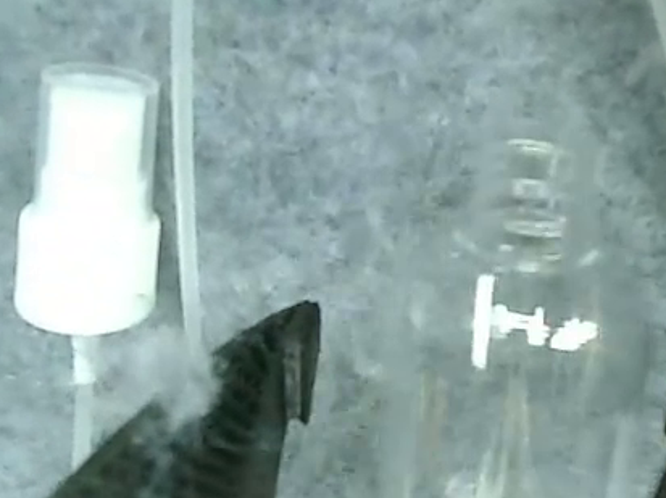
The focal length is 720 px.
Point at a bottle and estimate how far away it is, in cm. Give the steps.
Location: (516, 358)
Endpoints: (388, 344), (645, 359)
Apparent size = sqrt((645 - 388)**2 + (359 - 344)**2) = 257 px
True size ~ 5.0 cm
Depth = focal length * true size / apparent size = 720 * 5.0 / 257 = 14.0 cm
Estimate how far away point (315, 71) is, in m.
0.124
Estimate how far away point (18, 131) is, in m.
0.129
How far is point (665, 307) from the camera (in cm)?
13.8
